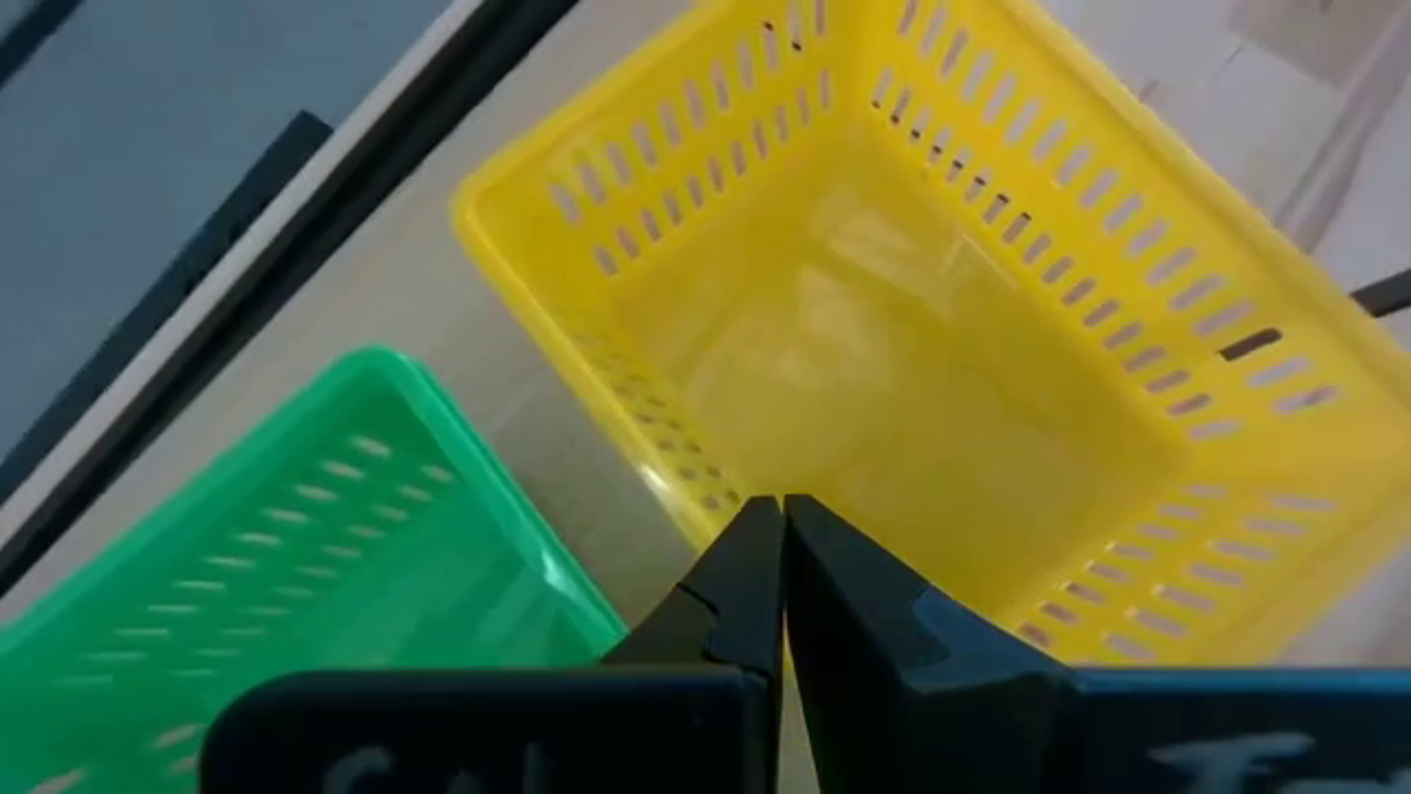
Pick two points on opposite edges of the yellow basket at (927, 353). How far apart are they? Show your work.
Actual span ≈ 15.5 cm
Edge pixels: (630, 53), (1270, 654)
Span in pixels = sqrt((1270 - 630)^2 + (654 - 53)^2) = 878 px
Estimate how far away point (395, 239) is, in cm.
19.9
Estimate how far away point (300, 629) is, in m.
0.171
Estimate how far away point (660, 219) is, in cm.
17.8
